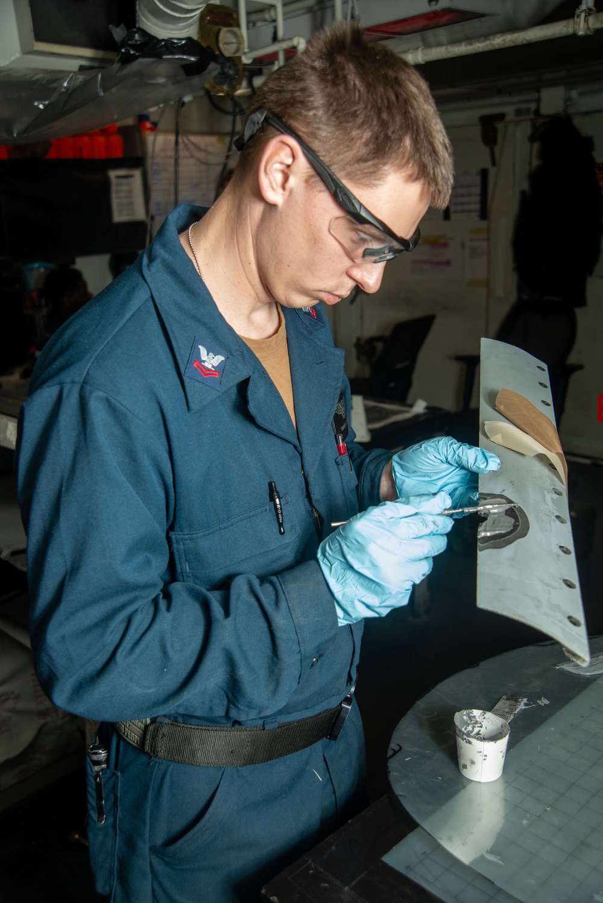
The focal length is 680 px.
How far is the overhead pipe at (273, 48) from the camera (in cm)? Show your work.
Endpoints: (242, 57), (306, 43)
Physical size ≈ 22.0 cm
Size in the image = √((306 - 242)² + (57 - 43)²) = 66 px
Depth = focal length · physical size / size in the image = 680 · 22.0 / 66 = 226.7 cm
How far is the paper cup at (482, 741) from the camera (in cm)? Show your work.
Endpoints: (481, 710), (481, 782)
Physical size ≈ 10.6 cm
Size in the image = 782 - 710 = 72 px
Depth = focal length · physical size / size in the image = 680 · 10.6 / 72 = 100.1 cm
